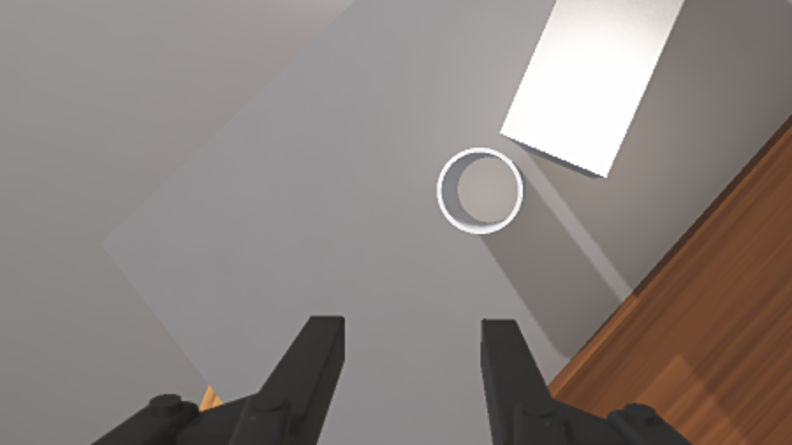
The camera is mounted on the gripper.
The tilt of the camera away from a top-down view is 14°.
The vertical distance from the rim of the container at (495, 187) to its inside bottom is 2.1 inches.
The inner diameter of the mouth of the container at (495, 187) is 1.7 inches.
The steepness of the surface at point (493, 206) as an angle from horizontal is 0°.
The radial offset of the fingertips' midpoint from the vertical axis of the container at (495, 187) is 1.3 inches.
